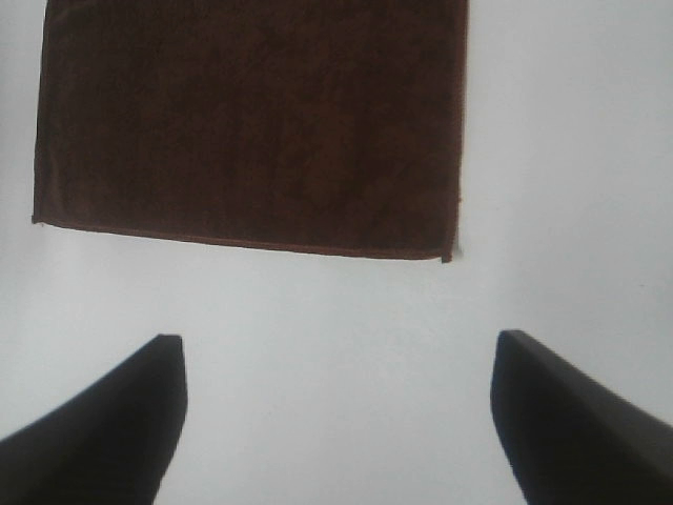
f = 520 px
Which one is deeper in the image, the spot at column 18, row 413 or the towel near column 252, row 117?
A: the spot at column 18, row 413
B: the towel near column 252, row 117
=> A
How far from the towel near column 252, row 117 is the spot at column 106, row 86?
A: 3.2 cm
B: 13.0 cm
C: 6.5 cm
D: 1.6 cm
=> B
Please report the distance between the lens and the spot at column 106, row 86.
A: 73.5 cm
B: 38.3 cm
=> B
